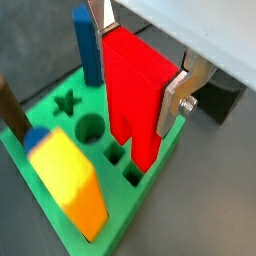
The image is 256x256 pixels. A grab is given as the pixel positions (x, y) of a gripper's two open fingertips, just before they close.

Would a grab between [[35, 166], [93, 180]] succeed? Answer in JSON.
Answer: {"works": false, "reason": "finger_hits_object"}

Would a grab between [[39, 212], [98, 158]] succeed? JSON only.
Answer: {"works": true}

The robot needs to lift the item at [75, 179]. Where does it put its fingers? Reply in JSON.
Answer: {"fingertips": [[46, 214], [93, 158]]}

